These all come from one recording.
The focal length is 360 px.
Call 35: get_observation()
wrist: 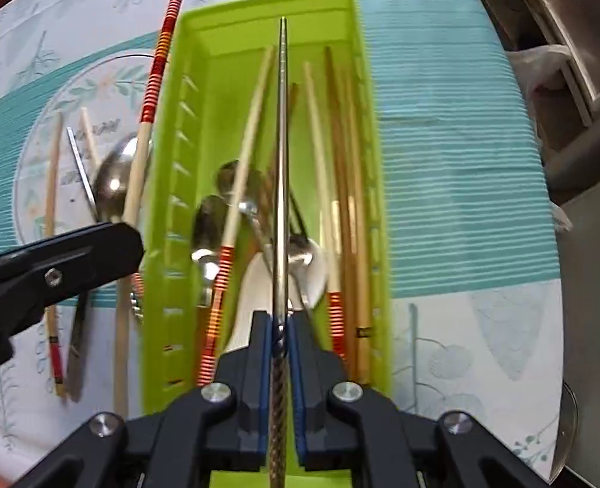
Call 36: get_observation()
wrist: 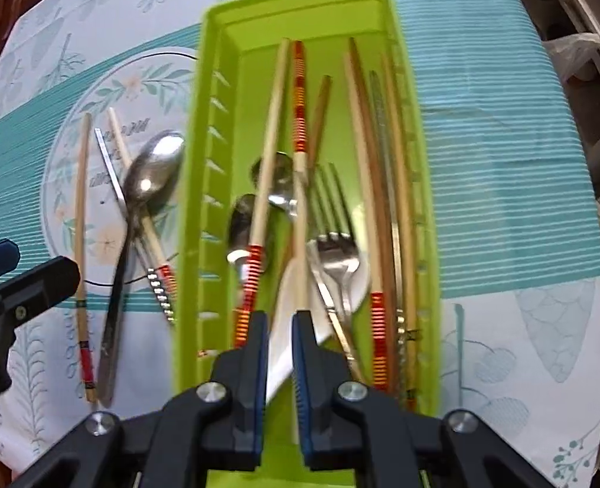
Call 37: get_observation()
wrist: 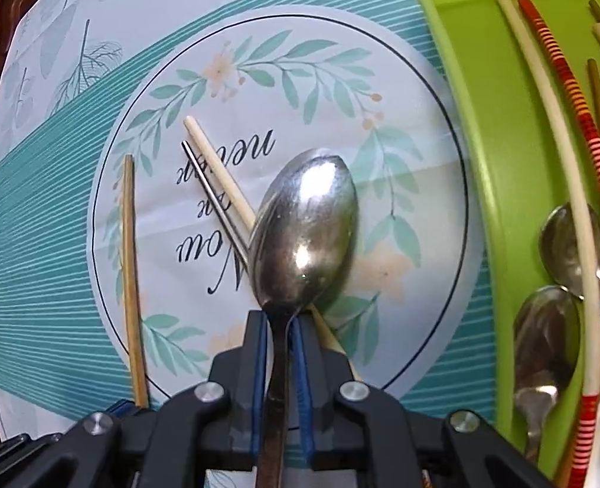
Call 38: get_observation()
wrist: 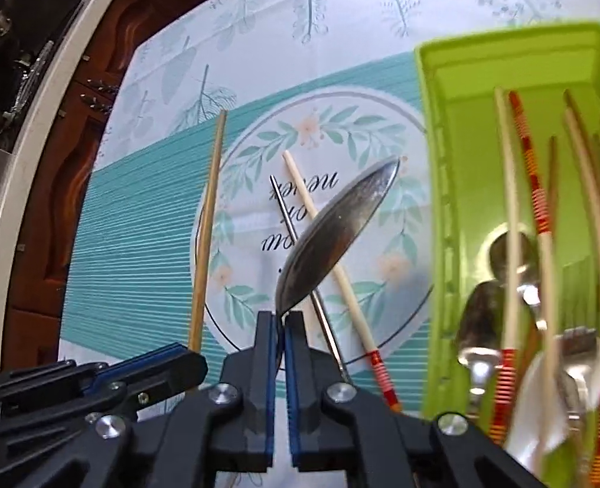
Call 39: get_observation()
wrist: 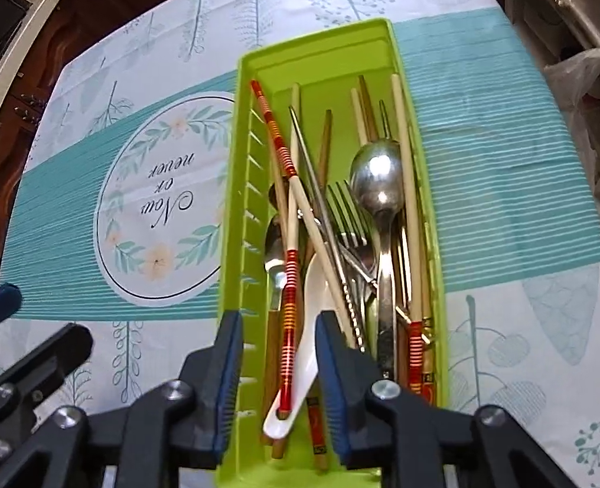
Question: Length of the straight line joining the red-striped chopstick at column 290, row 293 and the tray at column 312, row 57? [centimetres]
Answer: ~17.7 cm

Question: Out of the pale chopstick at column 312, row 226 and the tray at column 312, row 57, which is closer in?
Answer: The pale chopstick sits closer.

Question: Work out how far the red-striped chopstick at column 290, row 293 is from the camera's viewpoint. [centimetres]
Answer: It's roughly 19.6 cm from the lens.

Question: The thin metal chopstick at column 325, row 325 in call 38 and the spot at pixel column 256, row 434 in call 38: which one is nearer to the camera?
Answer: Pretty sure it's the spot at pixel column 256, row 434 in call 38.

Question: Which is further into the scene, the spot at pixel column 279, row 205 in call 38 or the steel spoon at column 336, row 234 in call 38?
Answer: The spot at pixel column 279, row 205 in call 38 is further away.

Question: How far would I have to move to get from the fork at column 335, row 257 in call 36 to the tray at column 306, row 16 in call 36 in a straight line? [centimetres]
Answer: Best guess: 15.5 cm.

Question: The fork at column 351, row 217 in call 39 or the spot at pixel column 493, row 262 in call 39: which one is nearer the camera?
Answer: The spot at pixel column 493, row 262 in call 39 is closest.

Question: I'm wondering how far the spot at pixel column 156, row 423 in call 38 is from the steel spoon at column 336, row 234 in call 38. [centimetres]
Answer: I get 7.9 cm.

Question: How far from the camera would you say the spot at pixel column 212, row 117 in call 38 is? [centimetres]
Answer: The spot at pixel column 212, row 117 in call 38 sits about 32.3 cm away.

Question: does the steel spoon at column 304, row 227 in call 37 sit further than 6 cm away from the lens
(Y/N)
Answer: Y

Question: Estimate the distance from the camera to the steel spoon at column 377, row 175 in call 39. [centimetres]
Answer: 21.1 cm.

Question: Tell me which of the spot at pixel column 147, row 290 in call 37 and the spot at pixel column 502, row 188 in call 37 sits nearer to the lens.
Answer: The spot at pixel column 502, row 188 in call 37.

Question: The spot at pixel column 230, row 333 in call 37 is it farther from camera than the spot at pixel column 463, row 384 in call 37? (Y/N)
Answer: Y

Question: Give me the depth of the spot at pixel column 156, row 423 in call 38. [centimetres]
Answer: The camera is 7.2 cm from the spot at pixel column 156, row 423 in call 38.

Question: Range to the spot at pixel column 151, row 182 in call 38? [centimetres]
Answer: 34.9 cm from the camera.

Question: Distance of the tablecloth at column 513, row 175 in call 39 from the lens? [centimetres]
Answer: Approximately 20.1 cm.

